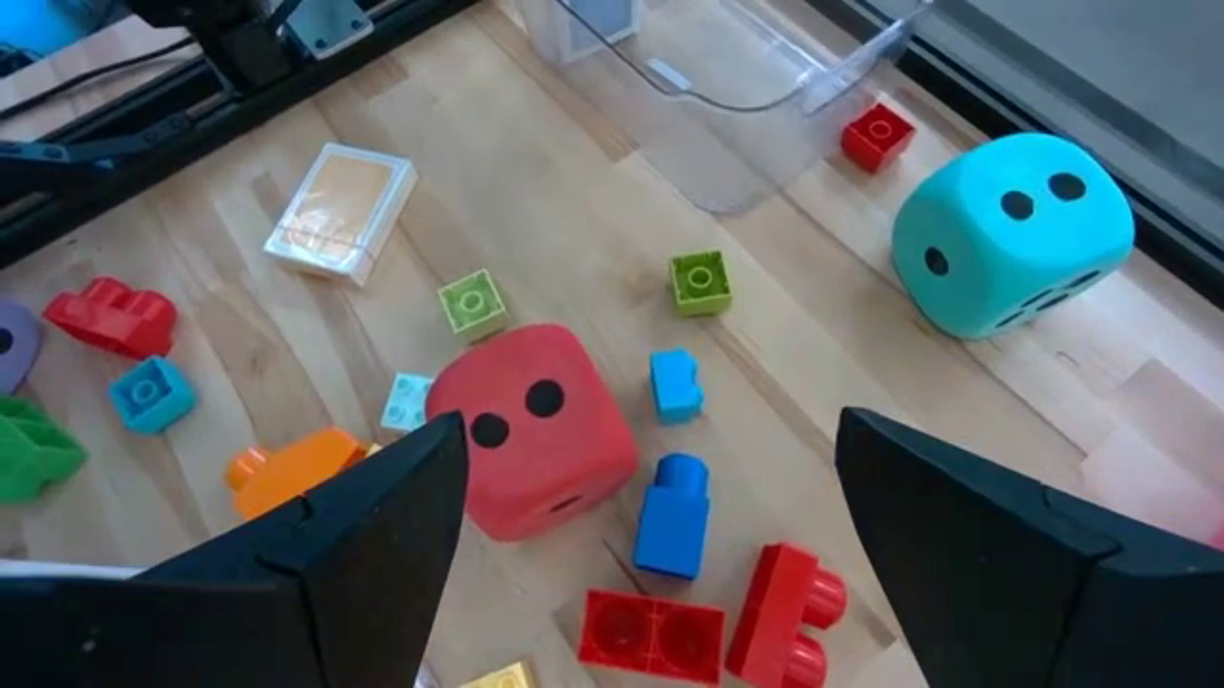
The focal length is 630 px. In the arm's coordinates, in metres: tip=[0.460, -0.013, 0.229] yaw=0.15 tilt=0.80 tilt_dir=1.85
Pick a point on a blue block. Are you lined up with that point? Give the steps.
Blue block: pixel (670, 545)
Going straight down, the gripper lands at: (691, 561)
Gap right in the picture ≈ -0.009 m
Gap up in the picture ≈ 0.007 m
Picture right, in the arm's axes = (cos(yaw), sin(yaw)) = (cos(0.15), sin(0.15)) = (0.989, 0.149)
Picture up, in the arm's axes = (-sin(yaw), cos(yaw)) = (-0.149, 0.989)
Move = gap right · picture right + gap up · picture up = -0.009 · (0.989, 0.149) + 0.007 · (-0.149, 0.989) = (-0.010, 0.006) m
Goal = tip + move = (0.460, -0.013) + (-0.010, 0.006) = (0.450, -0.007) m
Distance to move = √((-0.010)² + 0.006²) = 0.012 m
Lined up (within 0.02 m)? 0.012 < 0.02, so yes
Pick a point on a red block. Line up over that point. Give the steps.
Red block: pixel (653, 637)
Going straight down, the gripper lands at: (691, 561)
Gap right in the picture ≈ -0.018 m
Gap up in the picture ≈ -0.033 m
Picture right, in the arm's axes = (cos(yaw), sin(yaw)) = (cos(0.15), sin(0.15)) = (0.989, 0.149)
Picture up, in the arm's axes = (-sin(yaw), cos(yaw)) = (-0.149, 0.989)
Move = gap right · picture right + gap up · picture up = -0.018 · (0.989, 0.149) + (-0.033) · (-0.149, 0.989) = (-0.013, -0.035) m
Goal = tip + move = (0.460, -0.013) + (-0.013, -0.035) = (0.447, -0.048) m
Distance to move = √((-0.013)² + (-0.035)²) = 0.037 m
Already lined up (within 0.02 m)? 0.037 ≥ 0.02, so no
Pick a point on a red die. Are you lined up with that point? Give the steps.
Red die: pixel (549, 438)
Going straight down, the gripper lands at: (691, 561)
Gap right in the picture ≈ -0.058 m
Gap up in the picture ≈ 0.047 m
Picture right, in the arm's axes = (cos(yaw), sin(yaw)) = (cos(0.15), sin(0.15)) = (0.989, 0.149)
Picture up, in the arm's axes = (-sin(yaw), cos(yaw)) = (-0.149, 0.989)
Move = gap right · picture right + gap up · picture up = -0.058 · (0.989, 0.149) + 0.047 · (-0.149, 0.989) = (-0.064, 0.038) m
Goal = tip + move = (0.460, -0.013) + (-0.064, 0.038) = (0.396, 0.025) m
Distance to move = √((-0.064)² + 0.038²) = 0.074 m
Lined up (within 0.02 m)? 0.074 ≥ 0.02, so no
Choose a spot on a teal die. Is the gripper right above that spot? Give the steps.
Teal die: pixel (1014, 228)
Going straight down, the gripper lands at: (691, 561)
Gap right in the picture ≈ 0.163 m
Gap up in the picture ≈ 0.145 m
Picture right, in the arm's axes = (cos(yaw), sin(yaw)) = (cos(0.15), sin(0.15)) = (0.989, 0.149)
Picture up, in the arm's axes = (-sin(yaw), cos(yaw)) = (-0.149, 0.989)
Move = gap right · picture right + gap up · picture up = 0.163 · (0.989, 0.149) + 0.145 · (-0.149, 0.989) = (0.140, 0.168) m
Goal = tip + move = (0.460, -0.013) + (0.140, 0.168) = (0.600, 0.155) m
Distance to move = √(0.140² + 0.168²) = 0.219 m
Lined up (within 0.02 m)? 0.219 ≥ 0.02, so no
